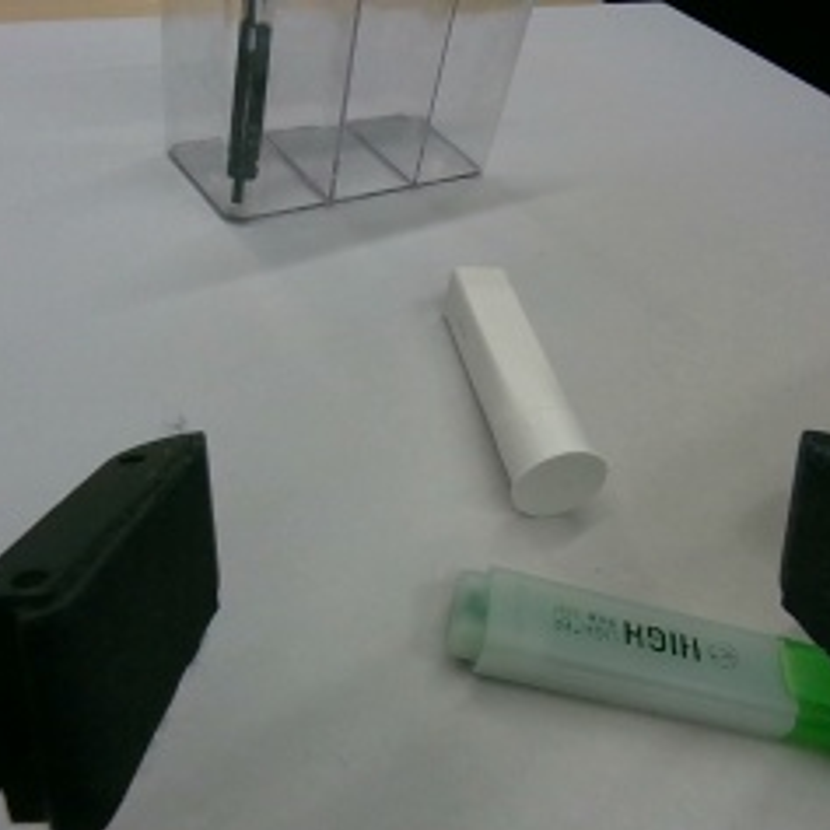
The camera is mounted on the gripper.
Which is further off, the highlighter or the tube?
=> The tube
The tube: how wide? Answer in mm.
=> 24 millimetres
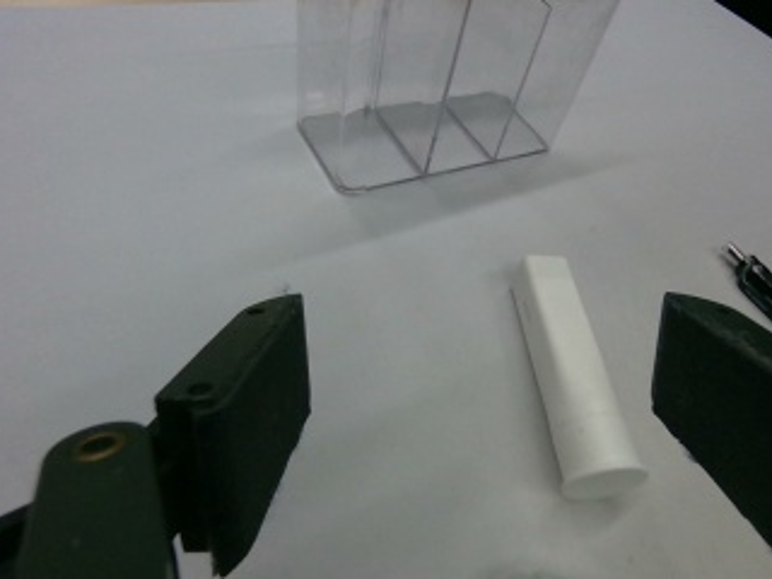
The white tube: how wide? Answer in mm.
=> 24 millimetres
